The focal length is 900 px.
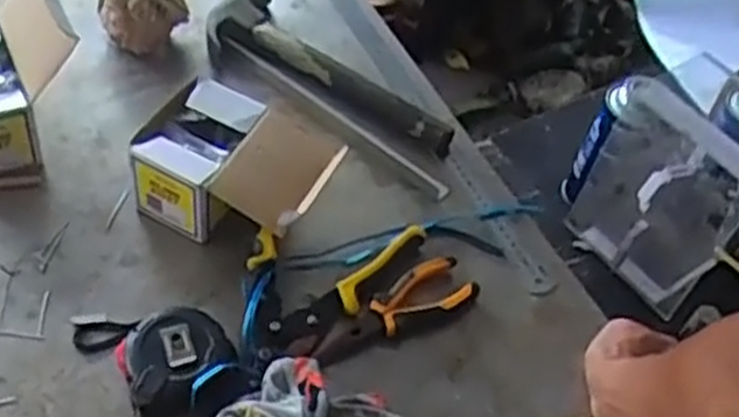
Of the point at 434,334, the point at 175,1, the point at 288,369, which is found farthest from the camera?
the point at 175,1

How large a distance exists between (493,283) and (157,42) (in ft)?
1.383

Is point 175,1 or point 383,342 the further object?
point 175,1

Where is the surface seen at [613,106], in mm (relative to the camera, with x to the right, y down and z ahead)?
(280, -117, 1063)

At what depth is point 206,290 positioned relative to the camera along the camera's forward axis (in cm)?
77.4

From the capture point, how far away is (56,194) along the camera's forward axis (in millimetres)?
814

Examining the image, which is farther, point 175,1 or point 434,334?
point 175,1

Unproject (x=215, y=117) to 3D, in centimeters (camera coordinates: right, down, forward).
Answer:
(-13.7, -8.1, 79.2)

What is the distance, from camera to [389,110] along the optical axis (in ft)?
3.036

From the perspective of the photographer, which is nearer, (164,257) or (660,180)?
(164,257)

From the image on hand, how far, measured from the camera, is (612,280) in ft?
3.452

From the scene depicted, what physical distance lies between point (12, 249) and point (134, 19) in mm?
274

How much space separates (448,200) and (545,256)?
104 millimetres

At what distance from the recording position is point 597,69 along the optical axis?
2153mm

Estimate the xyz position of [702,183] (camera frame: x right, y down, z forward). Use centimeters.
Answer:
(34.2, -2.5, 95.7)

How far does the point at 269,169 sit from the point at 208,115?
0.084 metres

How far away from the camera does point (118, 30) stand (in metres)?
0.912

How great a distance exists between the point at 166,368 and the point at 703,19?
105.2 cm

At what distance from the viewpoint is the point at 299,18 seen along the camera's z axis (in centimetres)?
103.6

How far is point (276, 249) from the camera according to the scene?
772 mm

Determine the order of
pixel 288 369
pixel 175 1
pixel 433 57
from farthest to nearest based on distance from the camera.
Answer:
pixel 433 57 > pixel 175 1 > pixel 288 369

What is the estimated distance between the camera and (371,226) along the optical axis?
33.32 inches

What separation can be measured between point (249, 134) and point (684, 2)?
2.920ft
